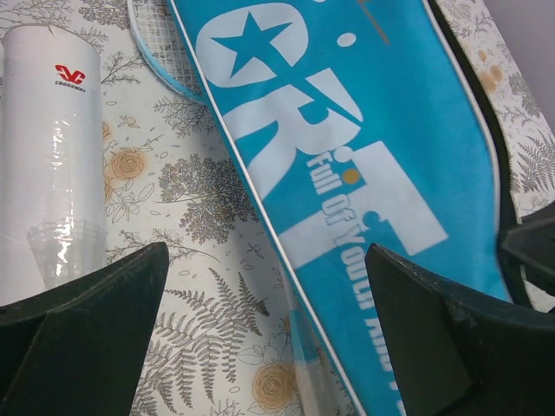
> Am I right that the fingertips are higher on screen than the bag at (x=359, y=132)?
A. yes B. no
B. no
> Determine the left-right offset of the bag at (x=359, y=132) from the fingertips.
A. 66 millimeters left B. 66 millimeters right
B. 66 millimeters right
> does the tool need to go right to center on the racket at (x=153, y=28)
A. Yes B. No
B. No
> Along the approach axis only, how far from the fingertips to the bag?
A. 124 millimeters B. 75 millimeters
A. 124 millimeters
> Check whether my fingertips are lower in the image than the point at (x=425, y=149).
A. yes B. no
A. yes
